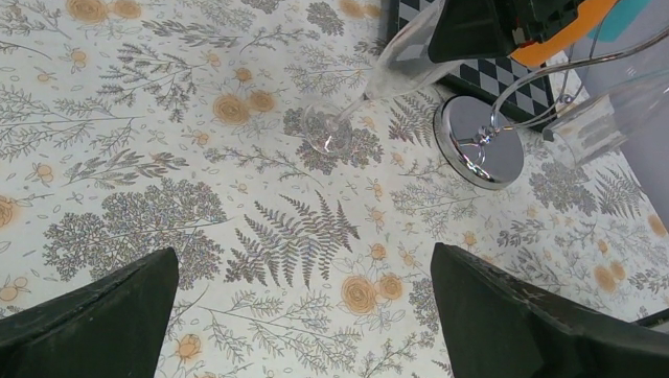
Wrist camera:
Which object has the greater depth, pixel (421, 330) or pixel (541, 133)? pixel (541, 133)
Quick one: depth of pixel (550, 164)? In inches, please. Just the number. 28.2
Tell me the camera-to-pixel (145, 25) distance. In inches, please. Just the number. 19.0
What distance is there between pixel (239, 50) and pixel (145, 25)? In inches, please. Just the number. 4.2
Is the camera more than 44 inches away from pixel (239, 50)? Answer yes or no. no
